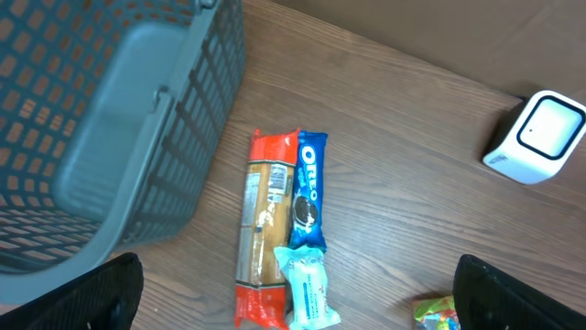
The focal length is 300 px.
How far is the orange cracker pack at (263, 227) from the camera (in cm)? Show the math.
True span ~ 7.2 cm
Edge pixels: (240, 226), (288, 229)
Span in the image = sqrt((288 - 240)**2 + (229 - 226)**2) = 48 px
Depth = focal length * true span / span in the image = 300 * 7.2 / 48 = 45.0 cm
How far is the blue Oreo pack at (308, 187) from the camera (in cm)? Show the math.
True span ~ 17.9 cm
Edge pixels: (307, 244), (309, 132)
Span in the image = sqrt((309 - 307)**2 + (244 - 132)**2) = 112 px
Depth = focal length * true span / span in the image = 300 * 17.9 / 112 = 47.9 cm
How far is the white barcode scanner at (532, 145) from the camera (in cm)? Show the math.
True span ~ 14.3 cm
Edge pixels: (513, 179), (561, 95)
Span in the image = sqrt((561 - 513)**2 + (179 - 95)**2) = 97 px
Depth = focal length * true span / span in the image = 300 * 14.3 / 97 = 44.2 cm
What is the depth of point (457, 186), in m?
0.50
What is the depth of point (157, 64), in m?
0.55
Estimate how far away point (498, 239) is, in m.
0.48
